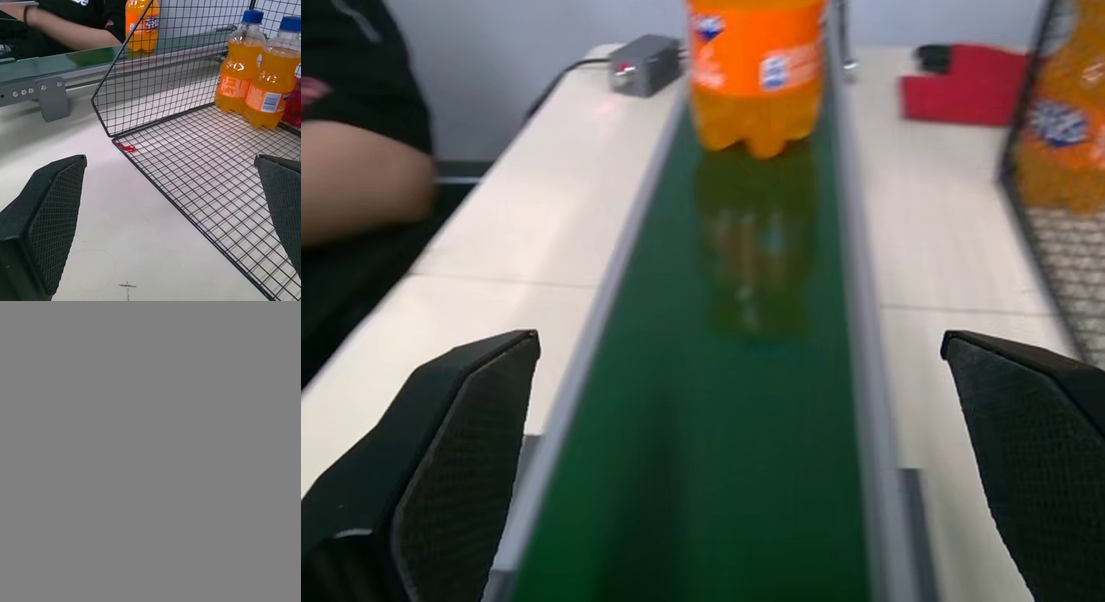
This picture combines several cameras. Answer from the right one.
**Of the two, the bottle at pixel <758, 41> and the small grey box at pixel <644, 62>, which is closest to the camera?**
bottle

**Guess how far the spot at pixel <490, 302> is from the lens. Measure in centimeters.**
33.4

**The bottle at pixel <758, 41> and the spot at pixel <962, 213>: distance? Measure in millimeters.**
190

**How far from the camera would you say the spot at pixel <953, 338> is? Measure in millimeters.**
100

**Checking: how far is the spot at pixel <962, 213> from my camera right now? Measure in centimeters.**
37.2

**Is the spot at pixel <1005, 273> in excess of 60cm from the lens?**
No.

